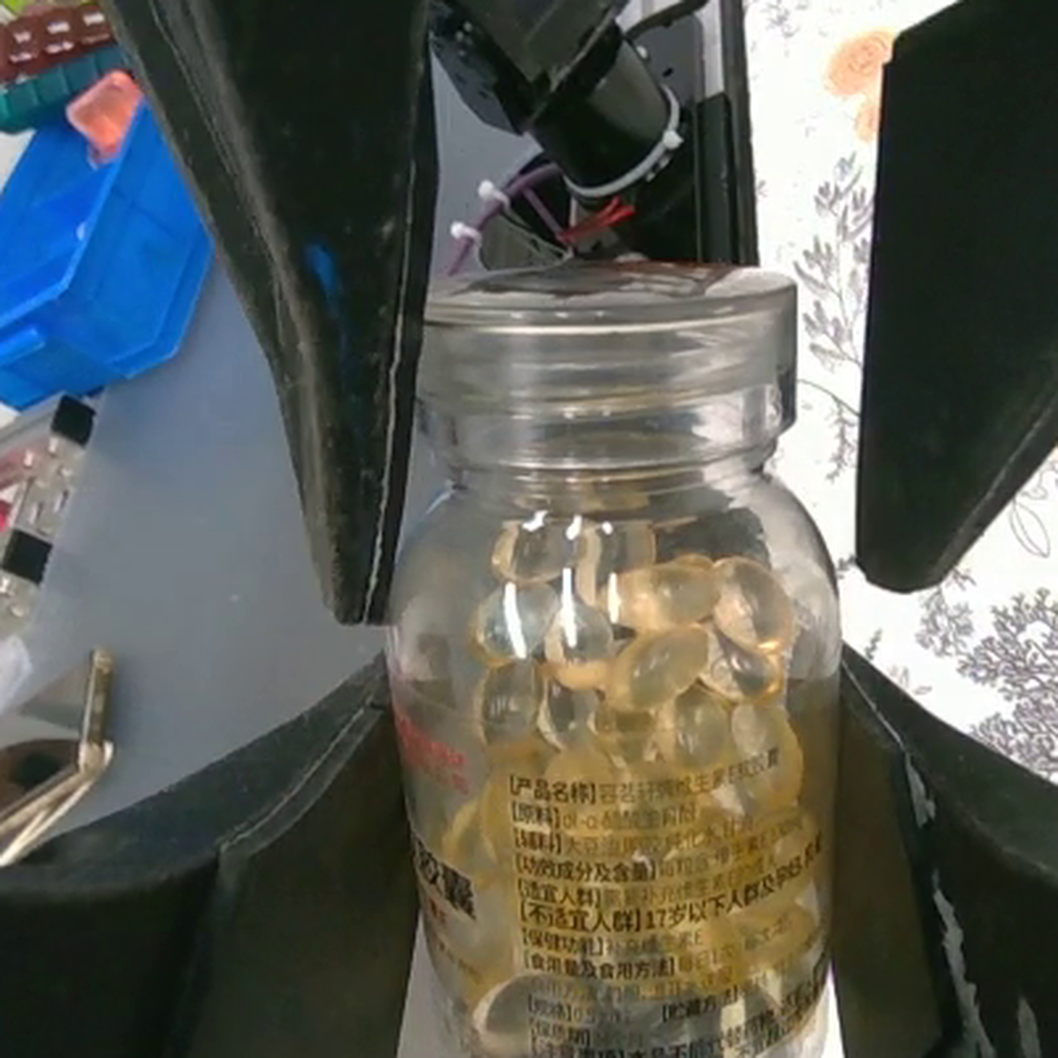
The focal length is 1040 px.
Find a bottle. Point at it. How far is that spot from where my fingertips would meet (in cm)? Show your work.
Where the fingertips would meet: at (628, 655), depth ~ 14.9 cm
Bottle: at (617, 643), depth ~ 9.6 cm
Ahead = object depth - fingertip depth = 9.6 - 14.9 = -5.3 cm
Right of the fingertips ~ -0.1 cm
Down from the fingertips ~ -0.8 cm
Distance = sqrt(ahead**2 + right**2 + down**2) = sqrt((-5.3)**2 + (-0.1)**2 + (-0.8)**2) = 5.4 cm
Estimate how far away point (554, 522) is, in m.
0.098
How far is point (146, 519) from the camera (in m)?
0.624
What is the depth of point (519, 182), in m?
0.556
